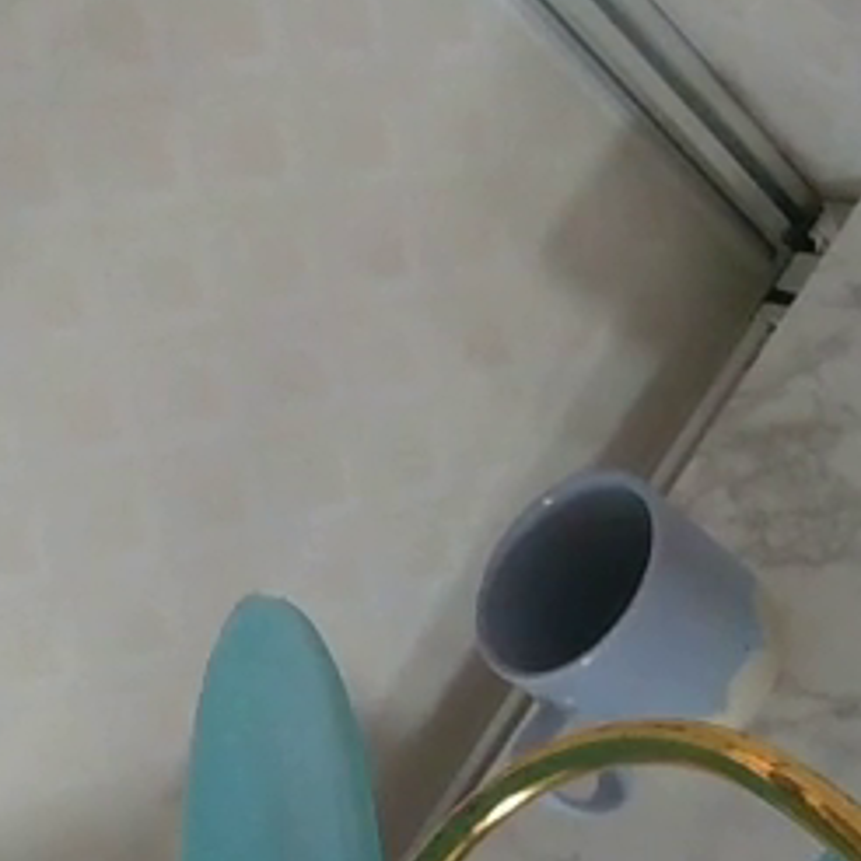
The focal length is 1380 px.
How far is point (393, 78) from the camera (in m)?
0.603
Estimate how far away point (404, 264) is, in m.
0.633
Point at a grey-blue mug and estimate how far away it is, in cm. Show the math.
Pixel: (645, 649)
Opposite edges: (478, 621), (759, 585)
Size in the image = √((759 − 478)² + (621 − 585)²) = 283 px
Physical size ≈ 10.8 cm
Distance = focal length × physical size ÷ size in the image = 1380 × 10.8 ÷ 283 = 52.7 cm
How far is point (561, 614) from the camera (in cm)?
55.1
